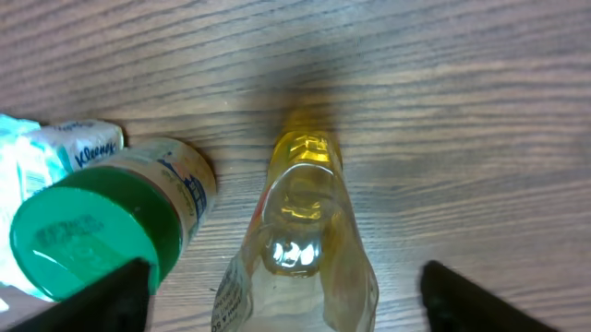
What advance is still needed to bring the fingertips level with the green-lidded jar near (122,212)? The gripper's remaining advance to be level with the green-lidded jar near (122,212) is 29 millimeters.
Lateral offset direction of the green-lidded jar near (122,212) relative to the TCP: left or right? Relative to the end effector, the green-lidded jar near (122,212) falls on the left.
